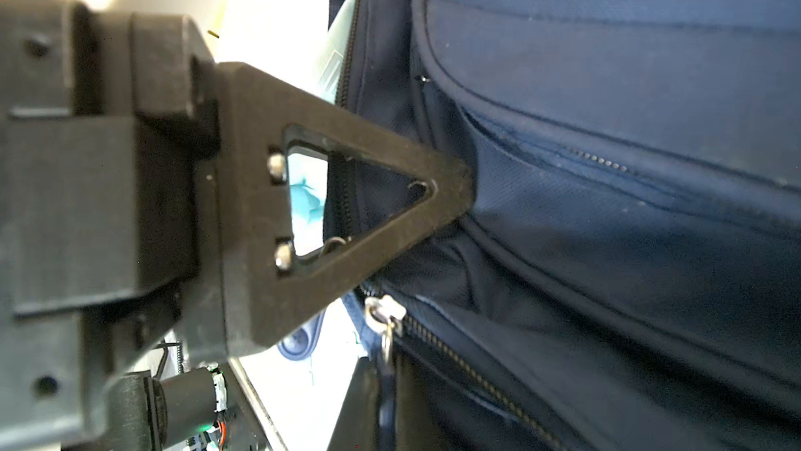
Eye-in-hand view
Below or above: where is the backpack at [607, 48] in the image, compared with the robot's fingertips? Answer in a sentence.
In the image, the backpack at [607, 48] is above the robot's fingertips.

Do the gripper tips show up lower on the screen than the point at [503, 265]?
Yes.

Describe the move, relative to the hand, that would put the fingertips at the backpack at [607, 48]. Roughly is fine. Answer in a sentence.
From the current fingertip position, the backpack is reached by moving 55 mm to the right, 81 mm up and 24 mm forward.

